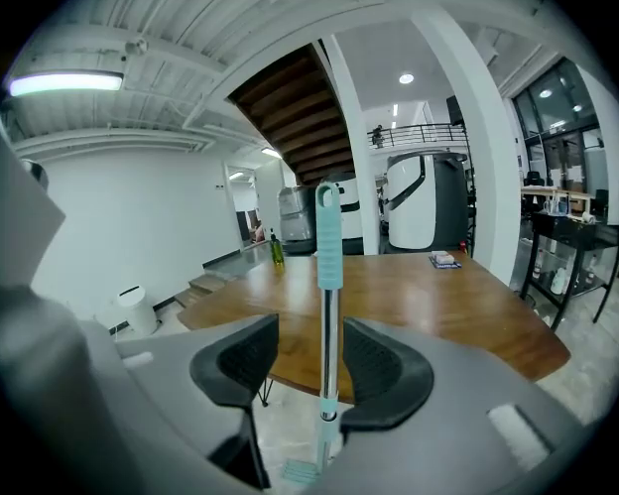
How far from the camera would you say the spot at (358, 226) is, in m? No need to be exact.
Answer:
Estimated at 1.76 metres.
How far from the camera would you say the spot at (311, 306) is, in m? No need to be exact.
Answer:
Estimated at 0.40 metres.
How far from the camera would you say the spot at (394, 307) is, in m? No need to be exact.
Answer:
Estimated at 0.32 metres.
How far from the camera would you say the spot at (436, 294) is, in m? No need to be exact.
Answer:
Estimated at 0.31 metres.
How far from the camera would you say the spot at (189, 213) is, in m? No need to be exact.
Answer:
Estimated at 2.19 metres.
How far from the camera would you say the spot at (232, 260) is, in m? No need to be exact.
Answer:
Estimated at 2.71 metres.
